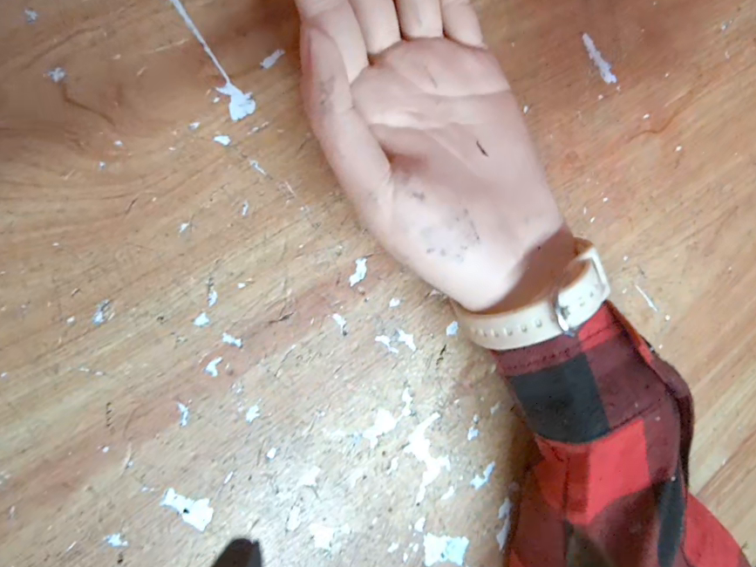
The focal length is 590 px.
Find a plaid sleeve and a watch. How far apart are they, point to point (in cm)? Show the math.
Plaid sleeve: at (605, 399), depth ≈ 22.7 cm
Watch: at (507, 330), depth ≈ 22.5 cm
Offset across the image ≈ 4.6 cm
Depth offset = 22.7 − 22.5 = 0.2 cm
Straight-line distance = √(offset across the image² + depth offset²) = √(4.6² + 0.2²) = 4.6 cm
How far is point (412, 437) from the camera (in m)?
0.251
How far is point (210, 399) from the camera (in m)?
0.216
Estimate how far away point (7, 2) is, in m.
0.186
